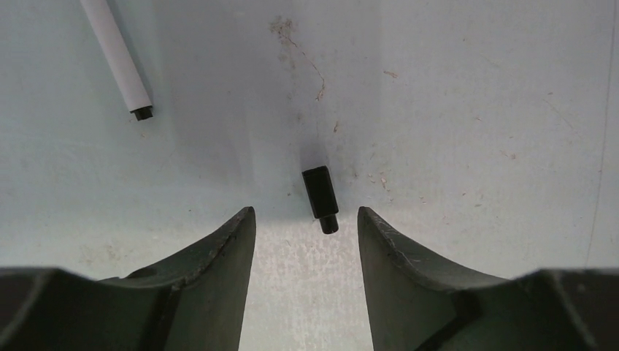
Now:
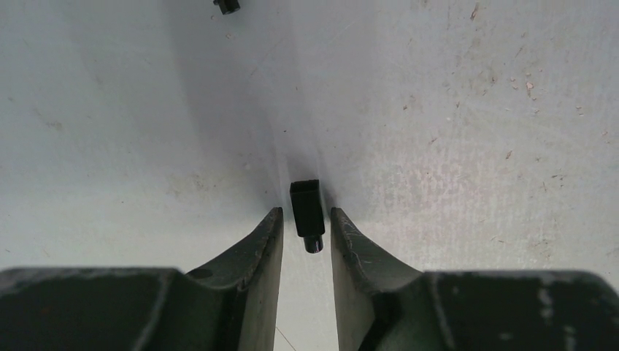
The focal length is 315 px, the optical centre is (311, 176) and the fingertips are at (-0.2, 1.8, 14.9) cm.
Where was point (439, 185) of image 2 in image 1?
[322, 256]
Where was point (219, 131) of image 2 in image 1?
[132, 209]
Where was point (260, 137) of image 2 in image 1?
[168, 215]
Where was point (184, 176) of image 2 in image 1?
[97, 246]
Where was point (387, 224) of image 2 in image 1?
[281, 290]
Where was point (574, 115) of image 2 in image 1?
[419, 203]
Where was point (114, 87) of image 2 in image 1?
[39, 169]
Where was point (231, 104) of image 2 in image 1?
[143, 187]
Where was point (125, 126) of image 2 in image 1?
[44, 203]
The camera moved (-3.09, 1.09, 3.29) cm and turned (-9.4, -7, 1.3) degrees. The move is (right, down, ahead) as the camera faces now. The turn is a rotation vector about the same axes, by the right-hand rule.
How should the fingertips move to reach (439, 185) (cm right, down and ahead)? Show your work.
Same point in image 1: (322, 256)
Lens distortion: small
Corrected for the turn = (322, 256) rotated by (9.4, 7, -1.3) degrees = (361, 203)
Parallax in x = 361 - 439 = -78 px
Pixels from centre = 361 - 311 = 50 px
Depth = (focal length · move right - pixels from centre · move ahead) / parallax = (315 · (-3.09) - 50 · 3.29) / (-78) = (-973.35 - 164.5) / (-78) = -1137.85 / (-78) = 14.6 cm
Right of the camera = (x - centre x) · depth / focal length = (439 - 311) · 14.6 / 315 = 5.9 cm
Down from the camera = (y - centre y) · depth / focal length = (185 - 176) · 14.6 / 315 = 0.4 cm
Offset = (right, down, depth) - fingertips = (5.9, 0.4, 14.6) - (-0.2, 1.8, 14.9) = (6.1, -1.4, -0.3) cm
Between the fingers? no
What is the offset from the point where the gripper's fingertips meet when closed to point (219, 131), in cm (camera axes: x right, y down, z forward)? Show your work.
Same point in image 1: (132, 209)
Lens distortion: small
Corrected for the turn = (132, 209) rotated by (9.4, 7, -1.3) degrees = (181, 160)
Parallax in x = 181 - 219 = -38 px
Pixels from centre = 181 - 311 = -130 px
Depth = (focal length · move right - pixels from centre · move ahead) / parallax = (315 · (-3.09) - (-130) · 3.29) / (-38) = (-973.35 - (-427.7)) / (-38) = -545.65 / (-38) = 14.4 cm
Right of the camera = (x - centre x) · depth / focal length = (219 - 311) · 14.4 / 315 = -4.2 cm
Down from the camera = (y - centre y) · depth / focal length = (131 - 176) · 14.4 / 315 = -2.1 cm
Offset = (right, down, depth) - fingertips = (-4.2, -2.1, 14.4) - (-0.2, 1.8, 14.9) = (-4.0, -3.9, -0.5) cm
Between the fingers? no
